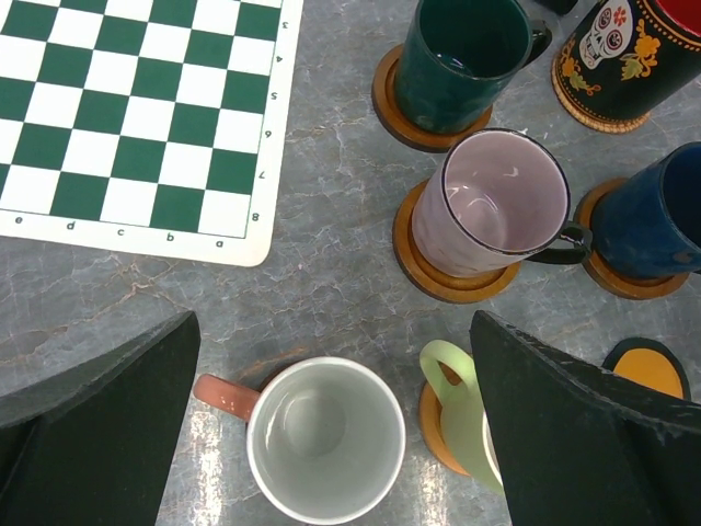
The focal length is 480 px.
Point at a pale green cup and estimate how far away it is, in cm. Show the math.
Location: (463, 421)
Opposite edges: (439, 341), (484, 484)
Span in pixels = √((484 - 439)² + (484 - 341)²) = 150 px
True span ≈ 8.5 cm
Depth = focal length × true span / span in pixels = 480 × 8.5 / 150 = 27.2 cm
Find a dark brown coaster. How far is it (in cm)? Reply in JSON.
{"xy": [434, 143], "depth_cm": 40.6}
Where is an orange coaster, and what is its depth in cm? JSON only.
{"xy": [450, 289], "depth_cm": 37.2}
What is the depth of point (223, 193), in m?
0.379
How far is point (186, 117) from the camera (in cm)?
39.1
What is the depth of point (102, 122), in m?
0.380
